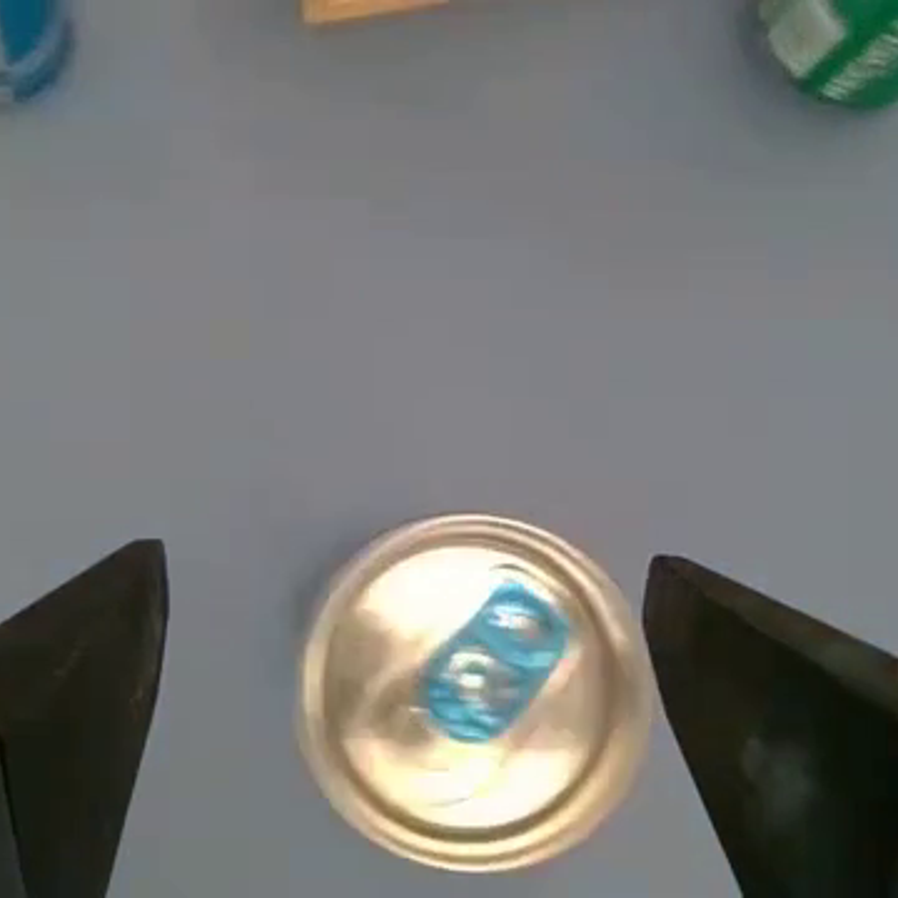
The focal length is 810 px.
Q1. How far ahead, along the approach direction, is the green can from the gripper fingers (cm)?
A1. That'd be 17.8 centimetres.

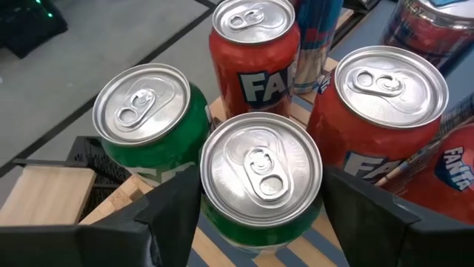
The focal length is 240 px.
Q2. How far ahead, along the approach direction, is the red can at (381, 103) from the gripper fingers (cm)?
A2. That'd be 1.4 centimetres.

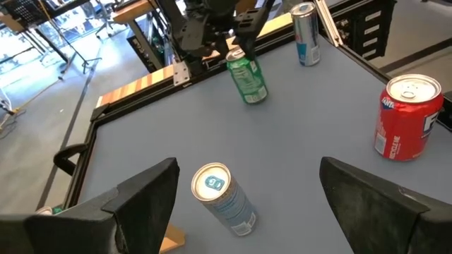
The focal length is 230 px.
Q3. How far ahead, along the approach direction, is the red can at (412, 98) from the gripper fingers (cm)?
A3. That'd be 17.5 centimetres.

